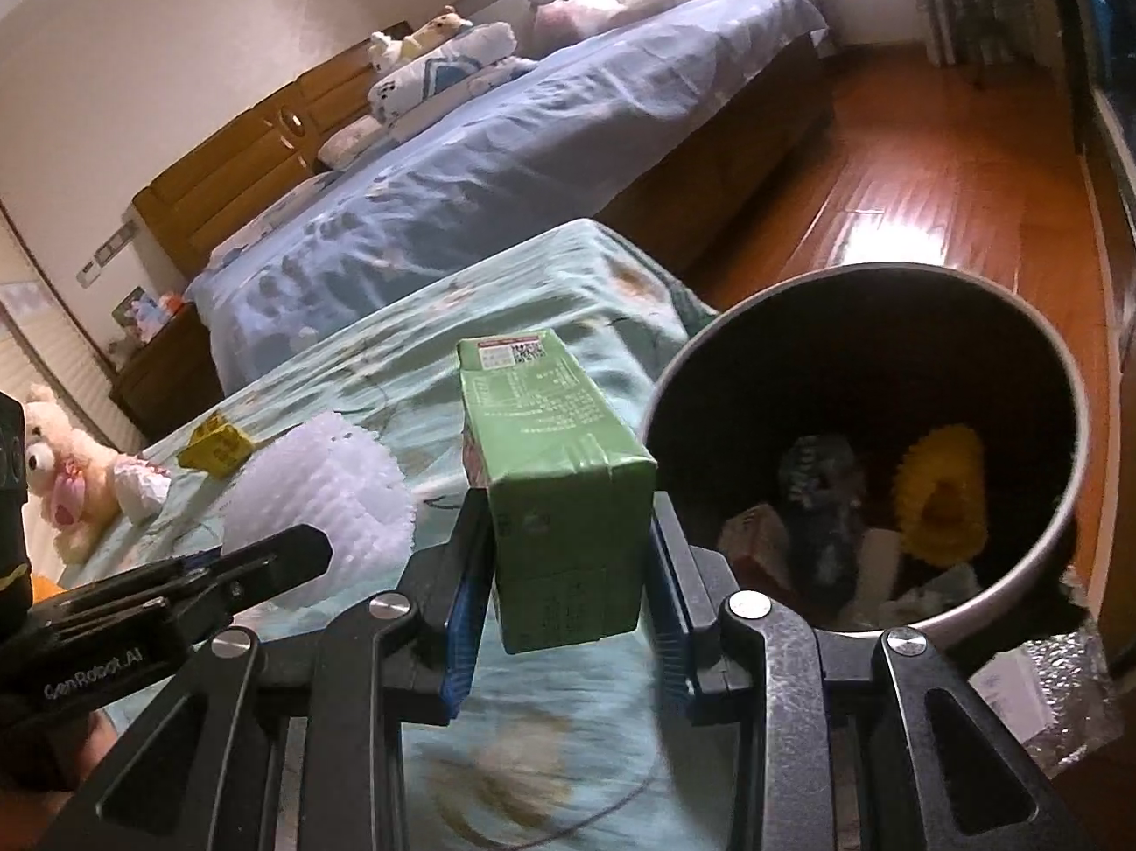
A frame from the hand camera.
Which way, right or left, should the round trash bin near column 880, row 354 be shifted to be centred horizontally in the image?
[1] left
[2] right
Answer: 1
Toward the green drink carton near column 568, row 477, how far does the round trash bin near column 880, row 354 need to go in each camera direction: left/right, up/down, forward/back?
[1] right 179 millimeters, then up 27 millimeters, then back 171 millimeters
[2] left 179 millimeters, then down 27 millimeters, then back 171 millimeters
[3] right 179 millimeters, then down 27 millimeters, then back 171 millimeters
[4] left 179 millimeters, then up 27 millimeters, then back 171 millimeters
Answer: 2
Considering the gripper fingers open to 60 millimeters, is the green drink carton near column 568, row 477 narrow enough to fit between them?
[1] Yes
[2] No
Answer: 1
